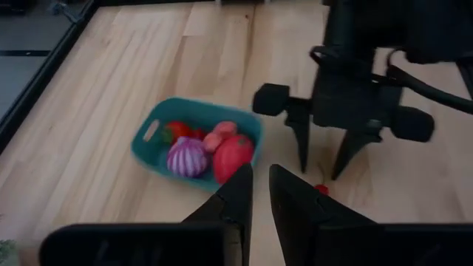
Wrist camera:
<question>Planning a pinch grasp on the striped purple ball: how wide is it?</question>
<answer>Around 5.2 cm across.</answer>
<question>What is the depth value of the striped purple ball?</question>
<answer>It's 30.3 cm away.</answer>
